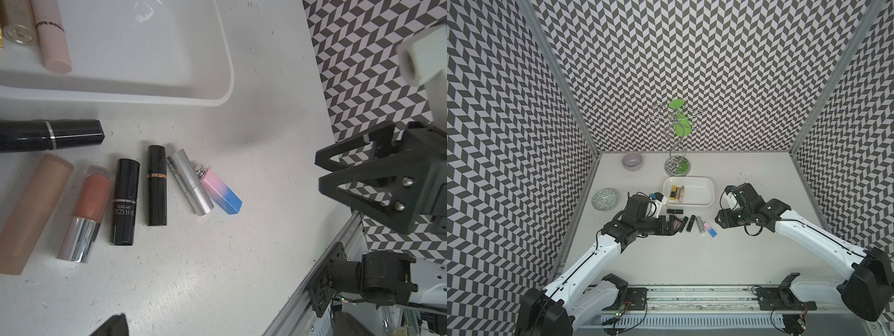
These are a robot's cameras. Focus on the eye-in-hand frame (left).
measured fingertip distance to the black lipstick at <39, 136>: 18.1 cm
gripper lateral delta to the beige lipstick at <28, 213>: left 14.1 cm
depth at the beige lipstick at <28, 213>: 15.9 cm
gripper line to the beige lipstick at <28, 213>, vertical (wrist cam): up 0.6 cm
